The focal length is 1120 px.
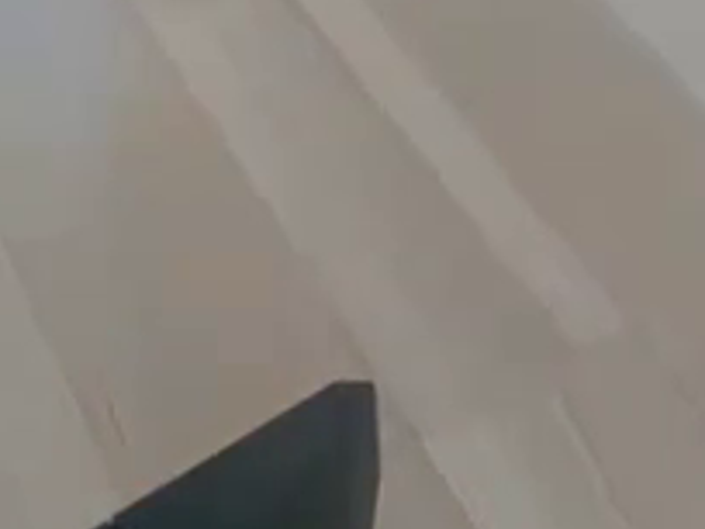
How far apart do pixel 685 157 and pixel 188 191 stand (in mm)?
103

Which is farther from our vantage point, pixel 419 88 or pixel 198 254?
pixel 419 88

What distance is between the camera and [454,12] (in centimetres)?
26.3

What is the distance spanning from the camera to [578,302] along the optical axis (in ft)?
0.698

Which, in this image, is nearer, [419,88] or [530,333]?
[530,333]

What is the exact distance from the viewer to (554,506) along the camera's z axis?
0.189 m

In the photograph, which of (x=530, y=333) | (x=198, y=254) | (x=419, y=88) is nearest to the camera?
(x=530, y=333)

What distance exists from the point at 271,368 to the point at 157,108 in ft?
0.237

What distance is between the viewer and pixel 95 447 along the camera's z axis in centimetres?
20.7

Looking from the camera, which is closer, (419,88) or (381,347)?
(381,347)

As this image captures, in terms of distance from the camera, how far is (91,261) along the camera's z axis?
232mm

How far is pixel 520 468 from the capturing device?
194 mm

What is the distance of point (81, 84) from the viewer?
26.1 centimetres

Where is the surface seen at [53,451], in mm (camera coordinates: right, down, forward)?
(-51, 32, 208)

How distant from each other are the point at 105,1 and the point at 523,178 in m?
0.110

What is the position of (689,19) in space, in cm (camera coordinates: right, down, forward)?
(7.8, -5.7, 25.4)

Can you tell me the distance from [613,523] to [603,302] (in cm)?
4.5

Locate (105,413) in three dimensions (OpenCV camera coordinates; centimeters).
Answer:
(-4.2, 2.6, 21.1)

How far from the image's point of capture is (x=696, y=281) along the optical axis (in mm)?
212

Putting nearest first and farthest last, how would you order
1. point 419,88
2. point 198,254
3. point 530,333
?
1. point 530,333
2. point 198,254
3. point 419,88

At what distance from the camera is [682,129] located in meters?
0.235

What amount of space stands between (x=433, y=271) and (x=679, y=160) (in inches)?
2.28
